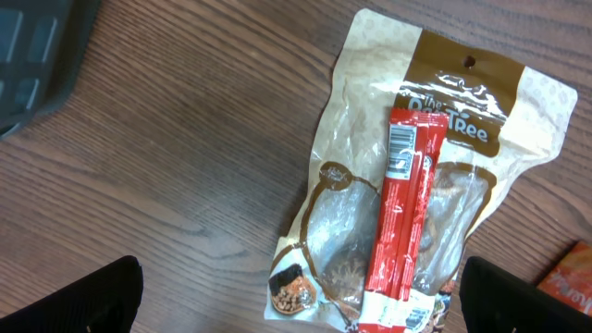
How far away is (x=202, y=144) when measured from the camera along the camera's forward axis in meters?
0.223

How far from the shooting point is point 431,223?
201 mm

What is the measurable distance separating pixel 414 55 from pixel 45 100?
236 mm

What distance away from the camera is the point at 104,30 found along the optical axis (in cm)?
20.6

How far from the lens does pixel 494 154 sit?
0.596 feet

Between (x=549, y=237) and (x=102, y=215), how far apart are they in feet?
1.160

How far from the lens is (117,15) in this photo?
20.3 cm

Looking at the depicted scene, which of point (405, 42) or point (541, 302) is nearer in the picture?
point (541, 302)

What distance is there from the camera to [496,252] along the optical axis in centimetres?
23.2

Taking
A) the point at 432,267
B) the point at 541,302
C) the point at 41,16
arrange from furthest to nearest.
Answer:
the point at 432,267 > the point at 41,16 > the point at 541,302

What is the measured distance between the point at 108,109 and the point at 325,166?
6.50 inches

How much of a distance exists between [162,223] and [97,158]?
0.231 ft

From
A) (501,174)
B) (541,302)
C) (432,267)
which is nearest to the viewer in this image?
(541,302)

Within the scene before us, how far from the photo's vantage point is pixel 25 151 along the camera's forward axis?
0.770ft

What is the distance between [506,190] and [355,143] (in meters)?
0.111

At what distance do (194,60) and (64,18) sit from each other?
0.073 meters

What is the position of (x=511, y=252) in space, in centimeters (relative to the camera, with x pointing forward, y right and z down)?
(23.1, 16.7, 6.7)

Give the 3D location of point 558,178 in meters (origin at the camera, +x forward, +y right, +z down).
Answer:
(0.213, 0.188, 0.008)

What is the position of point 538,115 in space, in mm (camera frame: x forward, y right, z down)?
(187, 152, -33)

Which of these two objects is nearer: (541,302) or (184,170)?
(541,302)

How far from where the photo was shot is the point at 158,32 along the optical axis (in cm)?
20.4

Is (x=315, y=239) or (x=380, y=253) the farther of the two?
(x=315, y=239)

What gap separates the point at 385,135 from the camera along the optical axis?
7.39 inches
